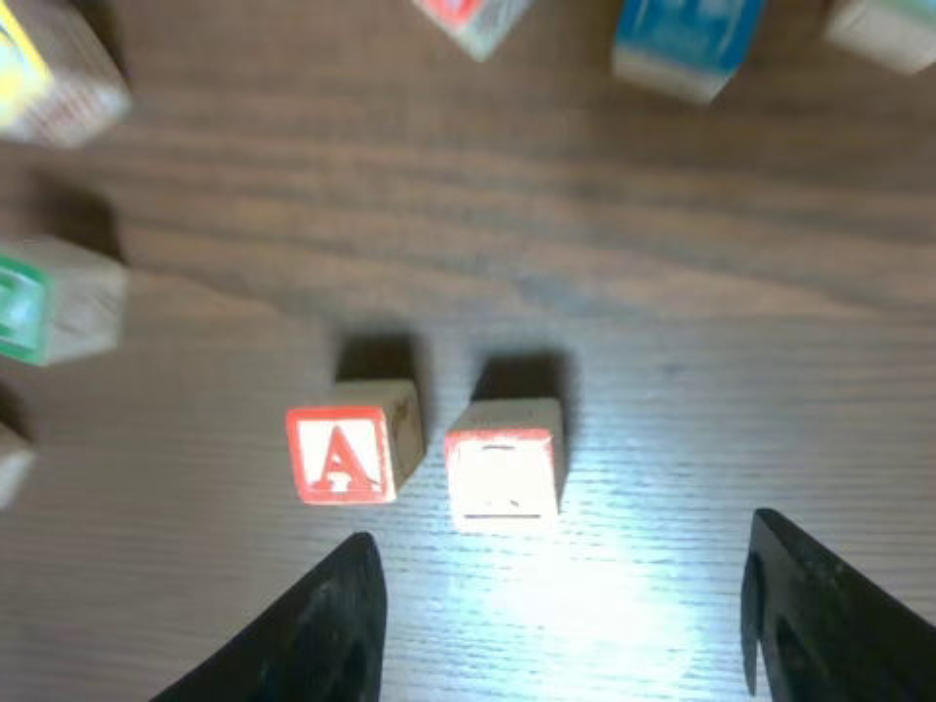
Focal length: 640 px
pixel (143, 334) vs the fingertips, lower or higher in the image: higher
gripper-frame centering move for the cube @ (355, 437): left: 0.05 m, down: 0.03 m
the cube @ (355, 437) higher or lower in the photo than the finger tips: higher
